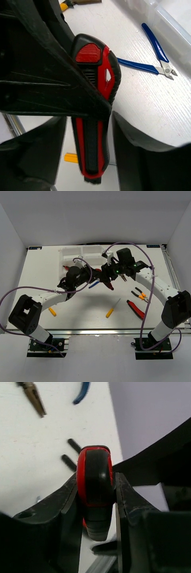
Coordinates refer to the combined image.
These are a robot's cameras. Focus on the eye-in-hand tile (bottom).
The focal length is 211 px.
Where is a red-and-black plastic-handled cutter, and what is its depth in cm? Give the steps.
Position in the image: (95, 468)
Opposite edges: (78, 494), (114, 491)
Span in the image = √((114 - 78)² + (494 - 491)²) = 36 px
True span ≈ 1.8 cm
Depth = focal length × true span / span in the image = 211 × 1.8 / 36 = 10.6 cm
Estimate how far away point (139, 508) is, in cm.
8.3
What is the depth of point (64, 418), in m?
0.44
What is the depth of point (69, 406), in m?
0.46
